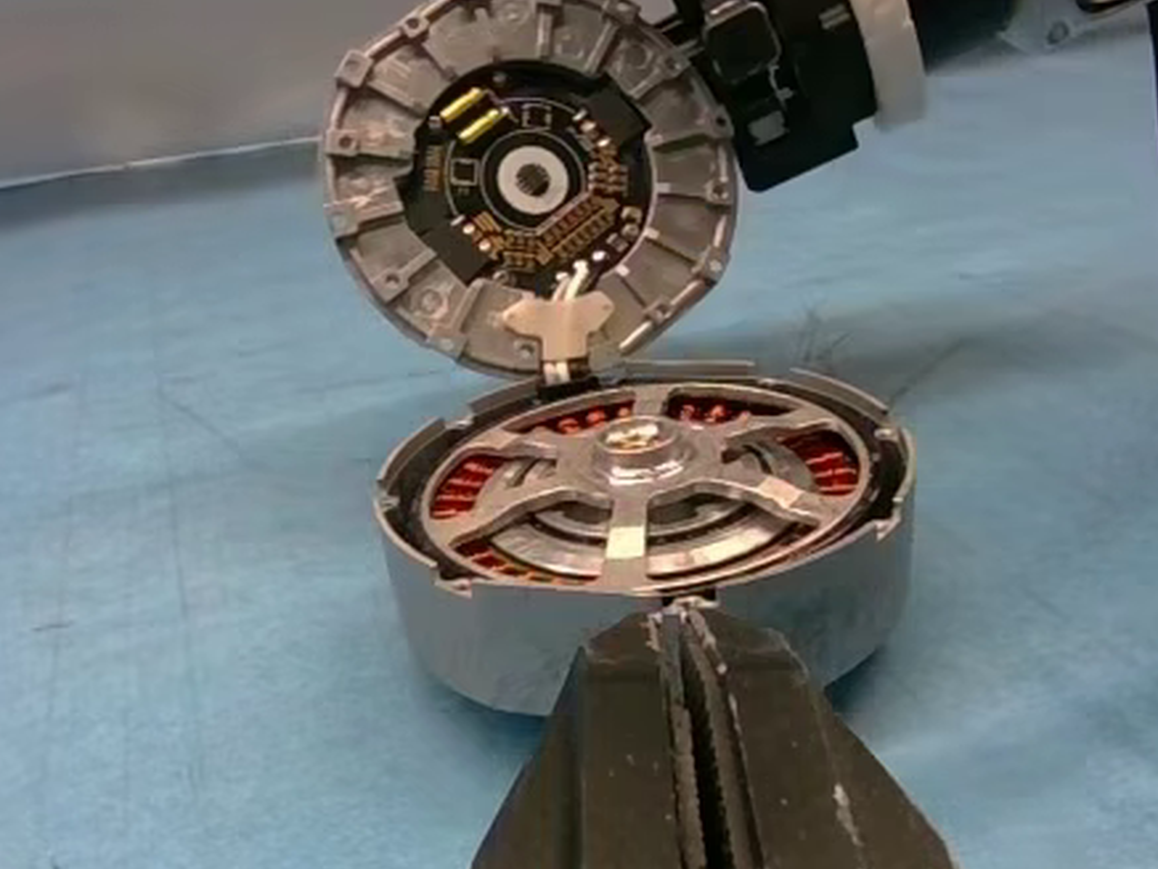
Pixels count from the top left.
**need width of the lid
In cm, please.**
About 8.4 cm

